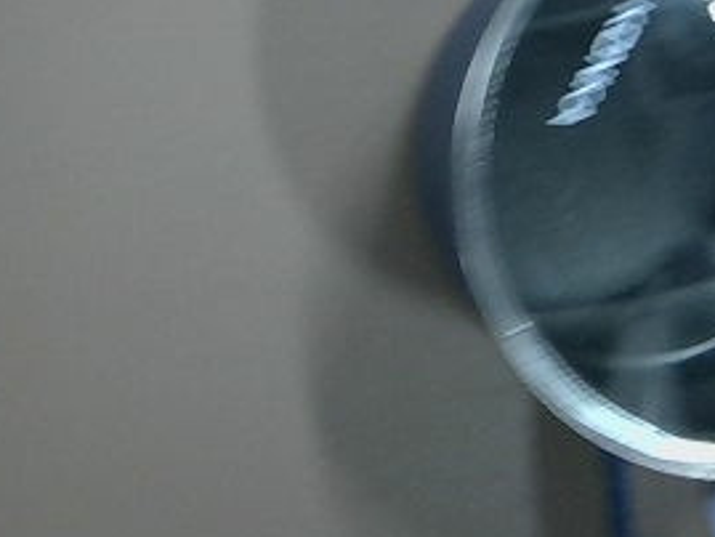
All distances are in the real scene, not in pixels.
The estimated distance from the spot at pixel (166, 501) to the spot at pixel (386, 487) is 0.077 m.
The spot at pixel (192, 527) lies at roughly 0.431 m from the camera.
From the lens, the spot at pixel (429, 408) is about 0.440 m away.
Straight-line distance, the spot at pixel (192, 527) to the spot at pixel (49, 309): 0.090 m.
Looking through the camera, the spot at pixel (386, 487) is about 0.441 m away.
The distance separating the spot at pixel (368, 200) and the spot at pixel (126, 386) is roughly 0.104 m.
